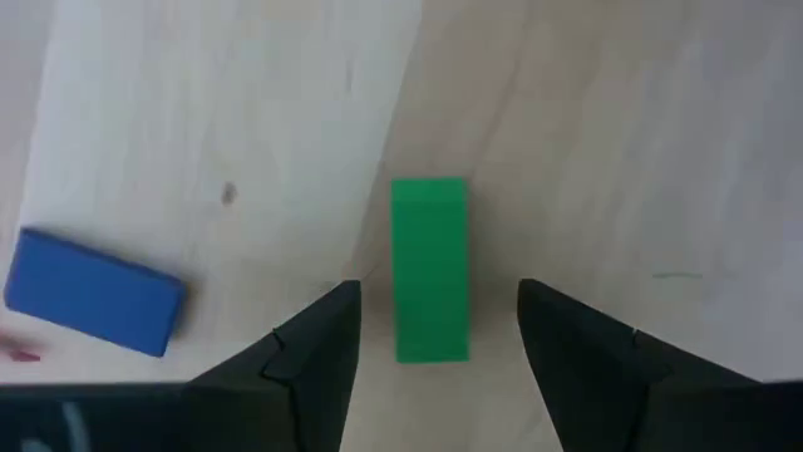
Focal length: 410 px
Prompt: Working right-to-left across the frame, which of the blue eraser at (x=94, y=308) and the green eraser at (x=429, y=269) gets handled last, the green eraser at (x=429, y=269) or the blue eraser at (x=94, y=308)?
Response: The blue eraser.

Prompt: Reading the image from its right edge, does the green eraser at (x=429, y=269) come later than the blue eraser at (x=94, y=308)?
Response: No.

